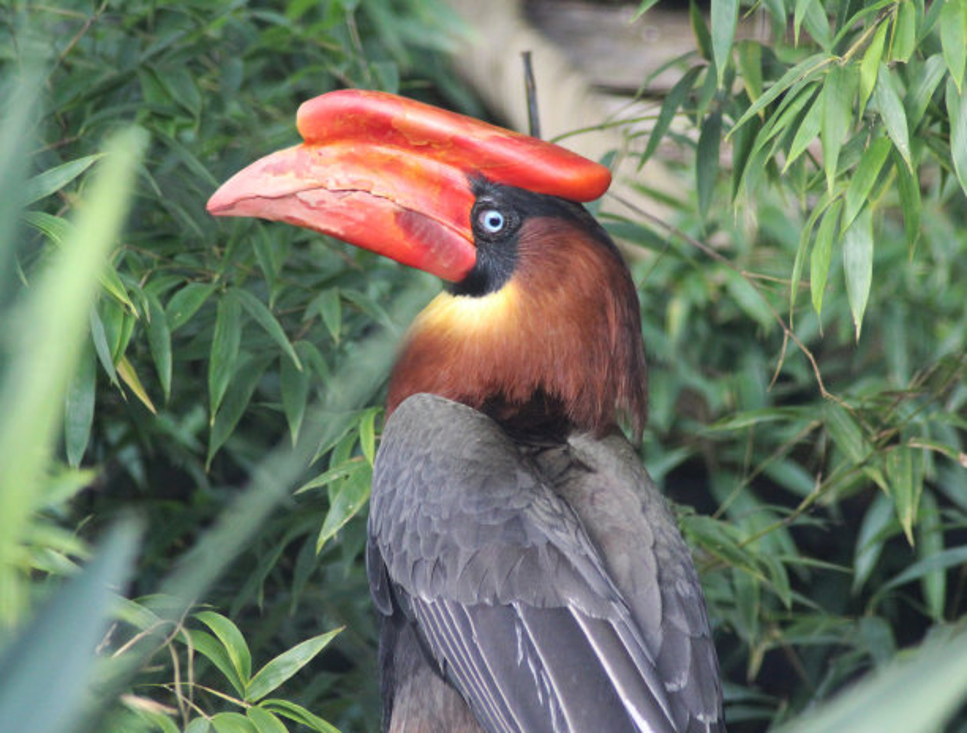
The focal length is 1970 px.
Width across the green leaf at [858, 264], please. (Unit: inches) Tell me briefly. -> Measured across, the green leaf at [858, 264] comes to 0.7 inches.
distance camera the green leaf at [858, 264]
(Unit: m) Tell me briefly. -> From the lens, the green leaf at [858, 264] is about 1.196 metres away.
